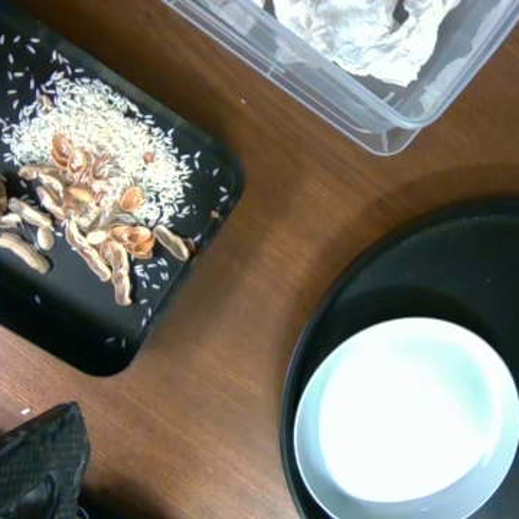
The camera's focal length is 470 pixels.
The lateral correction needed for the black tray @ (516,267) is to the right.
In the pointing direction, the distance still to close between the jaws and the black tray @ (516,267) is 10.9 in.
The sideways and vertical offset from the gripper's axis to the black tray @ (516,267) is 6.5 in right and 4.1 in down.
